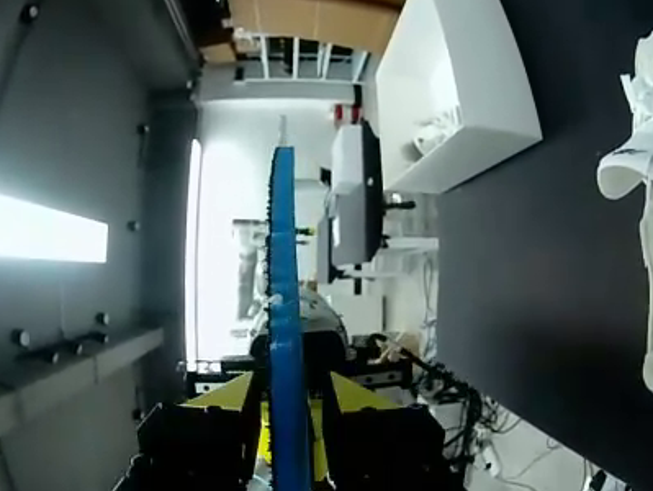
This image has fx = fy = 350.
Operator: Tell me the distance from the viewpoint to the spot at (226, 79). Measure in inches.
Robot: Roughly 190.3 inches.
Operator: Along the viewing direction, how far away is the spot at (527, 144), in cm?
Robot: 43.0 centimeters, roughly.
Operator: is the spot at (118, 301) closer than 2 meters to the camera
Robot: No.
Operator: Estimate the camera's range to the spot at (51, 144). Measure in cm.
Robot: It's about 227.3 centimeters away.
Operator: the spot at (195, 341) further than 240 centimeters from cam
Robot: Yes.
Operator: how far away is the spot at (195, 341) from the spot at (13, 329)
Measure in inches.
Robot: Best guess: 119.1 inches.
